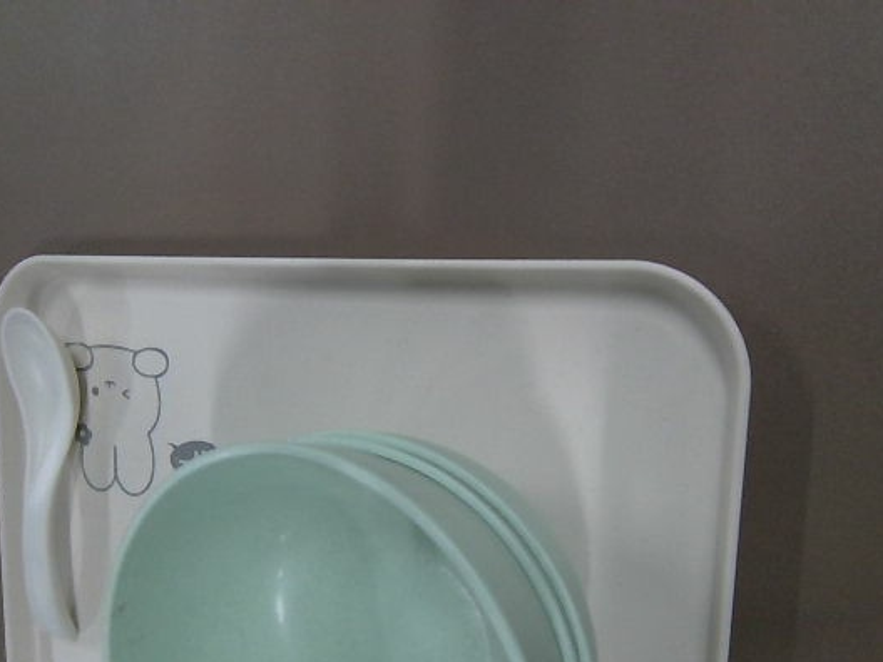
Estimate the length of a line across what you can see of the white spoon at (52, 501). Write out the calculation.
Real span ≈ 14.0 cm
Edge pixels: (34, 314), (66, 637)
Span in pixels = √((66 - 34)² + (637 - 314)²) = 325 px
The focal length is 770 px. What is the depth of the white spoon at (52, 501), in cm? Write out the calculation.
Depth = focal length · real span / span in pixels = 770 · 14.0 / 325 = 33.2 cm
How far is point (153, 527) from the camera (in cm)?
22.3
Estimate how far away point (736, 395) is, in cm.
21.4
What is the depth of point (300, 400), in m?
0.282
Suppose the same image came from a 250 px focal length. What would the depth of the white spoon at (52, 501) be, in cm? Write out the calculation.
Depth = focal length · real span / span in pixels = 250 · 14.0 / 325 = 10.8 cm
